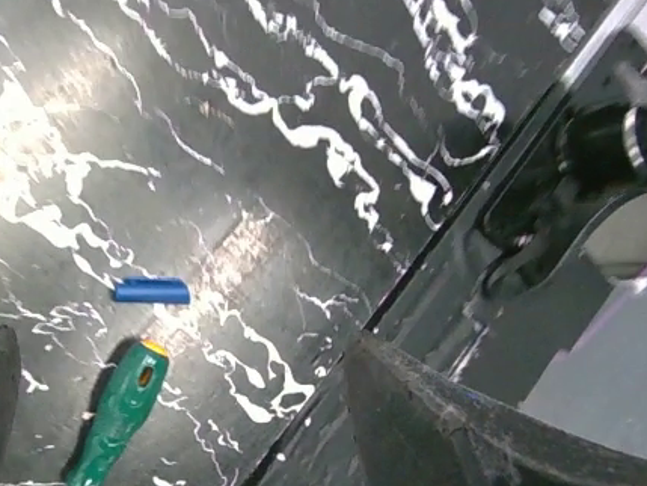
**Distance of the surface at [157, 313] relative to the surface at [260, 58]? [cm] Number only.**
16.6

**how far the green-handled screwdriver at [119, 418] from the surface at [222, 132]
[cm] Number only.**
17.4

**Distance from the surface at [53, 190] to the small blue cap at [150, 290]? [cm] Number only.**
7.6

